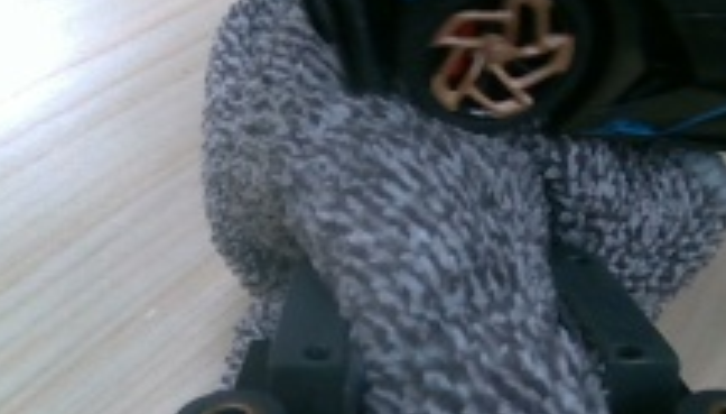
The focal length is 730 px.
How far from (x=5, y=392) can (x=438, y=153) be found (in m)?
0.123

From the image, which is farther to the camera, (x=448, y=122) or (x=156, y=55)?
(x=156, y=55)

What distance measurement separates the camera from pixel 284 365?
0.237 feet

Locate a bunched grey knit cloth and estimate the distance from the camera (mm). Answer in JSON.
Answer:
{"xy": [452, 341], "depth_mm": 69}

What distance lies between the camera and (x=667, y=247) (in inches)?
3.77

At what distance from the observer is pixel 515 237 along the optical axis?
0.079 meters

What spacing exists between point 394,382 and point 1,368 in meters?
0.124

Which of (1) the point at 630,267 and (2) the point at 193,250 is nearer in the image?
(1) the point at 630,267

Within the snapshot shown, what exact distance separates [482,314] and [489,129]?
0.021m

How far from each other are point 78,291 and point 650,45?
0.456 feet

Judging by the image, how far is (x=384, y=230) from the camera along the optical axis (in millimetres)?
74

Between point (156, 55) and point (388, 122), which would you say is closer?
point (388, 122)

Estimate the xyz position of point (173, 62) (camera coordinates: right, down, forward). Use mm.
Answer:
(-58, -44, 226)

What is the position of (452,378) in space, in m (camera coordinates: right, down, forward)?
(0.008, 0.016, 0.067)

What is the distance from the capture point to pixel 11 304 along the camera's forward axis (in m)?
0.170

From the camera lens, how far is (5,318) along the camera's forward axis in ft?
0.548

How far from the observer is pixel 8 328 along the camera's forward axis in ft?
0.544

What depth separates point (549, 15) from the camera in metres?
0.082
